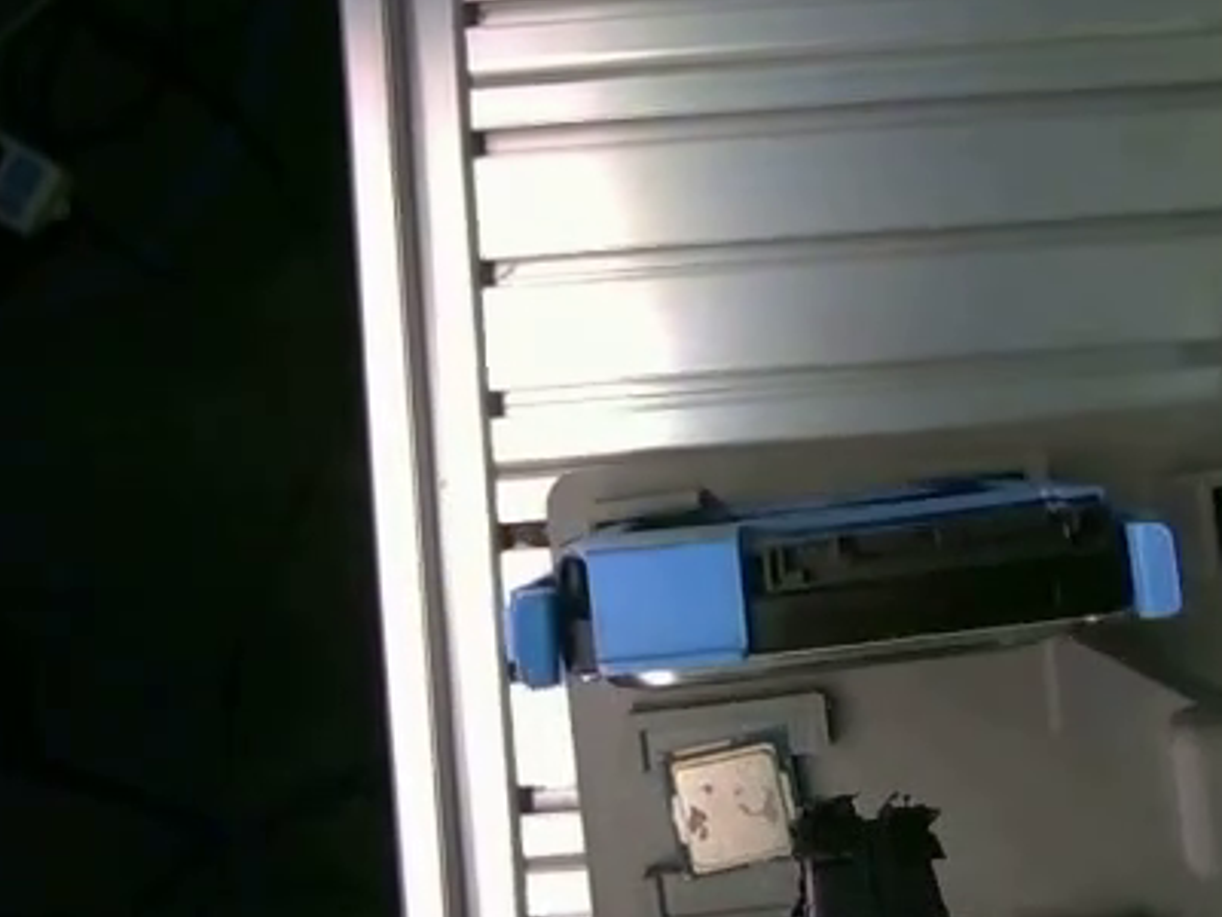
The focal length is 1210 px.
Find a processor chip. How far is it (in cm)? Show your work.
Pixel: (734, 805)
Edge pixels: (672, 818), (792, 794)
Span in pixels = √((792 − 672)² + (818 − 794)²) = 122 px
True span ≈ 3.5 cm
Distance from the camera = focal length × true span / span in pixels = 1210 × 3.5 / 122 = 34.7 cm
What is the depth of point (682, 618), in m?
0.205
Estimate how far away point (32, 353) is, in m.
1.137
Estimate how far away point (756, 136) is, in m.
0.367
